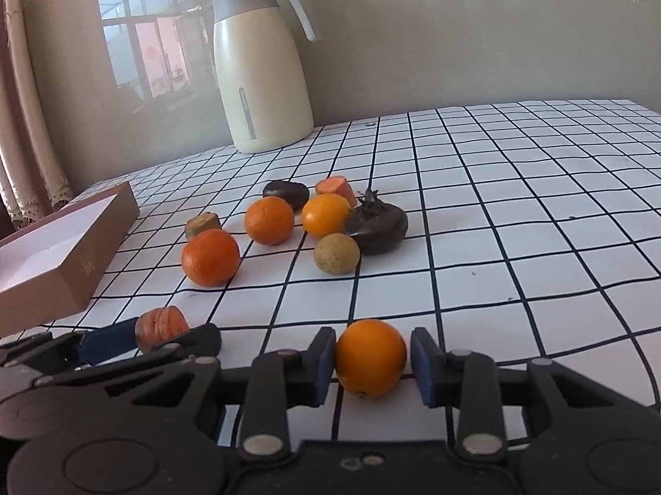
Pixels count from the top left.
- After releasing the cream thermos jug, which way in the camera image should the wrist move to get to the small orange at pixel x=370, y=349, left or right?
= right
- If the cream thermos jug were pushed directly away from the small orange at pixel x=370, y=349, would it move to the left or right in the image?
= left
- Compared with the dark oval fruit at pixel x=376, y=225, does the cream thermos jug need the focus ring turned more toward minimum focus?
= no
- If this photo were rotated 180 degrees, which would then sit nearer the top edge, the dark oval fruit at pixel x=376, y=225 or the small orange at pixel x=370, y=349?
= the small orange
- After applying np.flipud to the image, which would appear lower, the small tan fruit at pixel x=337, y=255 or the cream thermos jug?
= the cream thermos jug
